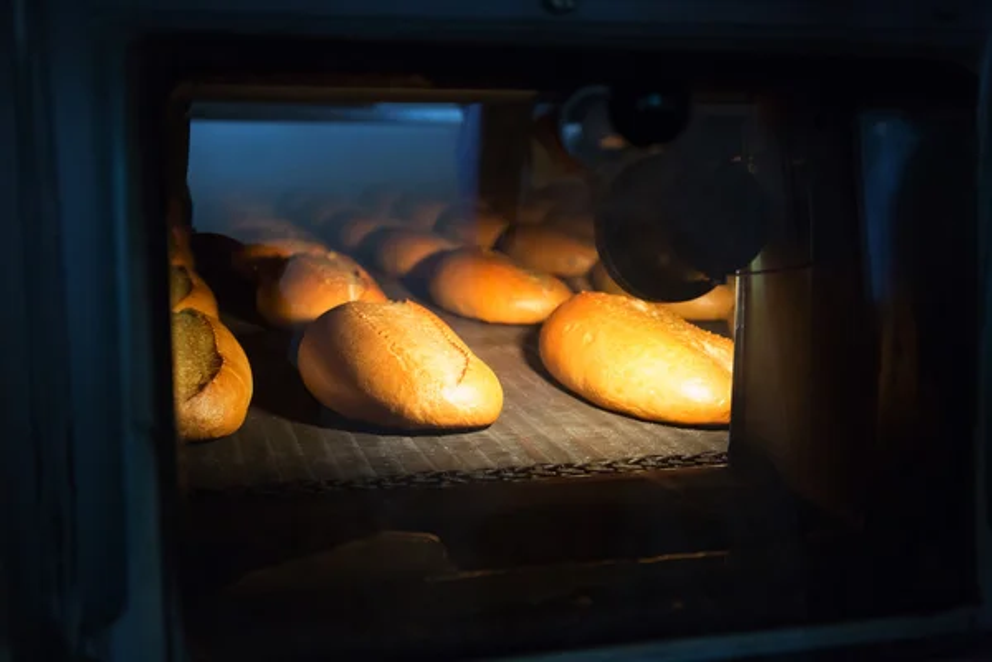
The width across the bread roll near (397, 368) works out to 84mm.
The z-distance from the camera to the bread roll near (397, 368) is 966mm.
